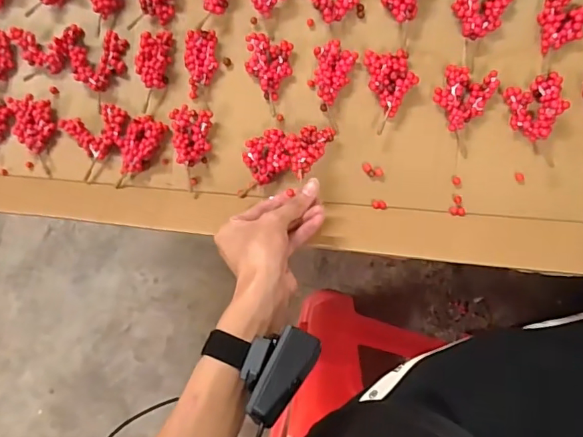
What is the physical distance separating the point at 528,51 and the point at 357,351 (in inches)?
18.74

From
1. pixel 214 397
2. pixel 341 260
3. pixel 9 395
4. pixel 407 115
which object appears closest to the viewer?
pixel 214 397

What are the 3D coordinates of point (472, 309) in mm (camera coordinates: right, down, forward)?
(360, 180, 981)

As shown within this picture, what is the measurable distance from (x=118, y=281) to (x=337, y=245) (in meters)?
0.721

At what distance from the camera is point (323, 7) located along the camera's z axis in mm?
507

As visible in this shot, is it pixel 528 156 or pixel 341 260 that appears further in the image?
pixel 341 260

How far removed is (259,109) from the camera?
537 millimetres

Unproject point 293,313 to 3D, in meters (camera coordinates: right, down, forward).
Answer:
(0.005, 0.196, 1.014)

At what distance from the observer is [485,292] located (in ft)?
3.205

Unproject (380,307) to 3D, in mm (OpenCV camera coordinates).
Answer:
(180, 180, 996)

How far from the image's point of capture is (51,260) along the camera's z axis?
1098mm

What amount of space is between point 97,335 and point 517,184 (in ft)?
3.071

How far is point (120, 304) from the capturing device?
1.079 meters

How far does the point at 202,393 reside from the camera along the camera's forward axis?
361 mm

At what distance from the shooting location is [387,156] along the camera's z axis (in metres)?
0.518

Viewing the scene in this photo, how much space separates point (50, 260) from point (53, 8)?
67.8cm

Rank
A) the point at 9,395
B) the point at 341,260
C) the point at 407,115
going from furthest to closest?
the point at 9,395 > the point at 341,260 > the point at 407,115

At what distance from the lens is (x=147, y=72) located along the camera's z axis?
0.534 meters

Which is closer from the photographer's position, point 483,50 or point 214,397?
point 214,397

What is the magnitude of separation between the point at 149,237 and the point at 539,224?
80.9 centimetres

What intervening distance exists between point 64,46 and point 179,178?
196 mm

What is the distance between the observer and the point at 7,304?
3.648 feet
